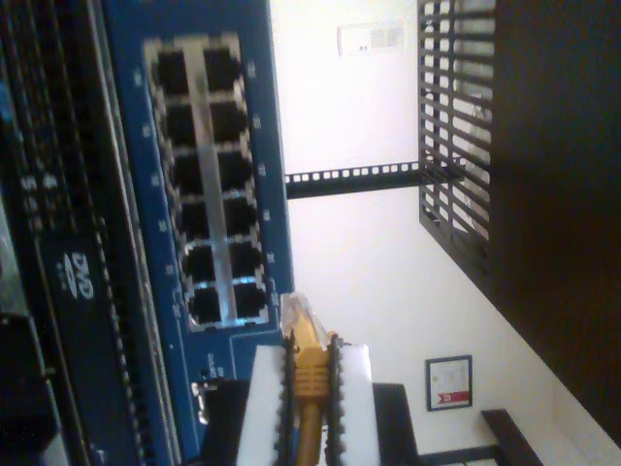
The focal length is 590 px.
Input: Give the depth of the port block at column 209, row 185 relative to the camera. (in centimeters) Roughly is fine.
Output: The z-distance from the camera to the port block at column 209, row 185 is 18 centimeters.
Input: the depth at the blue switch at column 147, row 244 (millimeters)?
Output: In this image, the depth of the blue switch at column 147, row 244 is roughly 178 millimeters.
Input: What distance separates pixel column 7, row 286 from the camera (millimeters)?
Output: Pixel column 7, row 286 lies at roughly 165 millimeters from the camera.
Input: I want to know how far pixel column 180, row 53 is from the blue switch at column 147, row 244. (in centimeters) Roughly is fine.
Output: The distance of pixel column 180, row 53 from the blue switch at column 147, row 244 is about 6 centimeters.
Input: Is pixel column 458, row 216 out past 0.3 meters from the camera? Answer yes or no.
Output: Yes
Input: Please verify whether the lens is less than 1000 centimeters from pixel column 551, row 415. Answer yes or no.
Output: Yes
